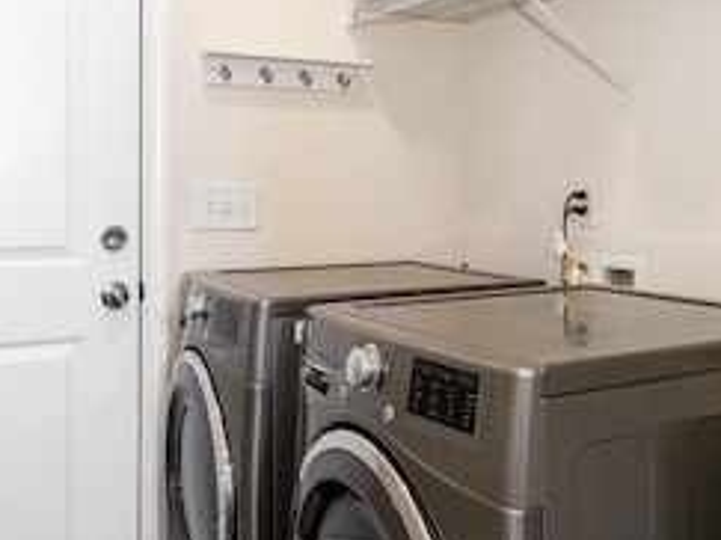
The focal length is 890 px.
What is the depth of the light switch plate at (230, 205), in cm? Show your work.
Edges: (193, 205), (259, 205)
Actual span ≈ 17.1 cm
Apparent span = 259 - 193 = 66 px
Depth = focal length * actual span / apparent span = 890 * 17.1 / 66 = 230.6 cm
